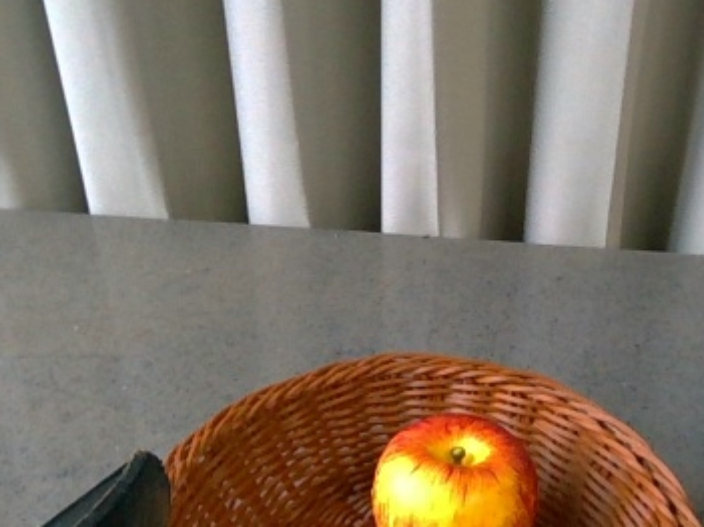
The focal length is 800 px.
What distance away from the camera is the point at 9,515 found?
17.03 inches

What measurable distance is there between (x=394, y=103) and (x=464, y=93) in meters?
0.057

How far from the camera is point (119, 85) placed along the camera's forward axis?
0.673 metres

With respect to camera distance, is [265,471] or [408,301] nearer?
[265,471]

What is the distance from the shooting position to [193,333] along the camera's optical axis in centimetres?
58.4

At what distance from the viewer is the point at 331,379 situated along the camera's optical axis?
415 mm

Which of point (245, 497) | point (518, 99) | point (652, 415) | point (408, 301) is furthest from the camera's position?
point (518, 99)

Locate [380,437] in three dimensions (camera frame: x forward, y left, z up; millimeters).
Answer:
(421, -15, -93)

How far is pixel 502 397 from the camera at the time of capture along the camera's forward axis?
0.403 metres

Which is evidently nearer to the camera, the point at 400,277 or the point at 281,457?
the point at 281,457

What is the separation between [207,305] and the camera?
620mm

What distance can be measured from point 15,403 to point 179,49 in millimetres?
323

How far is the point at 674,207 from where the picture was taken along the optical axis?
0.700m

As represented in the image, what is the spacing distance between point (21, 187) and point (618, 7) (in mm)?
542

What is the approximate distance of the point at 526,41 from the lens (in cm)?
64.0

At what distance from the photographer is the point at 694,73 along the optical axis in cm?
63.7

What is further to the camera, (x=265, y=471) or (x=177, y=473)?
(x=265, y=471)

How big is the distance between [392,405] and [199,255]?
32.1cm

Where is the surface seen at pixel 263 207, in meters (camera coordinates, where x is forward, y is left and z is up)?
(0.729, 0.078, 0.049)

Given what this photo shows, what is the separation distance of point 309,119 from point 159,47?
13.4cm

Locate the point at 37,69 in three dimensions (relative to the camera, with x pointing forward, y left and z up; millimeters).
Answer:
(721, 270, 166)

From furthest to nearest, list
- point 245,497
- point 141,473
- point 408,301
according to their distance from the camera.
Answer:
1. point 408,301
2. point 245,497
3. point 141,473

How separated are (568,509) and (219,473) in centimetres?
16.8
